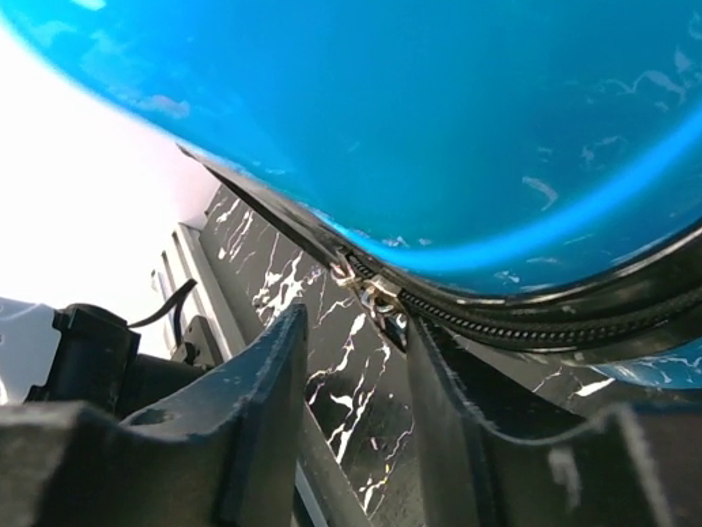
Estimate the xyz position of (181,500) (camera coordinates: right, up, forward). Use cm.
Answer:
(-1.6, -2.3, 5.2)

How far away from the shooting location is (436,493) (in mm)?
90

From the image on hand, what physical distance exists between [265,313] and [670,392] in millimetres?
302

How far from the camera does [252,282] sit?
0.463 metres

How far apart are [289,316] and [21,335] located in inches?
9.54

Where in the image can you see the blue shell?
[467,81]

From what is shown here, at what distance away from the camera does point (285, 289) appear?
416 mm

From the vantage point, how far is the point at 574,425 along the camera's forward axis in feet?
0.224

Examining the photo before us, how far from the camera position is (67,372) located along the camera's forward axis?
0.329 metres

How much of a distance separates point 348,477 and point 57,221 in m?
0.508

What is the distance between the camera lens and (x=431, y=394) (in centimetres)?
9.3

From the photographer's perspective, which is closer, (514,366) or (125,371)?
(514,366)

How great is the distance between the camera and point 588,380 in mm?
205

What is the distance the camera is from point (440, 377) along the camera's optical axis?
9.4cm

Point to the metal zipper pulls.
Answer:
(378, 296)

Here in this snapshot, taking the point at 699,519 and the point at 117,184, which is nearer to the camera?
the point at 699,519

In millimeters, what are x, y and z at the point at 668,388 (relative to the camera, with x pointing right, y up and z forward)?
(109, -43, 180)

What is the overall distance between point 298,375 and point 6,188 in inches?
24.00

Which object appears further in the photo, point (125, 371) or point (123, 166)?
point (123, 166)
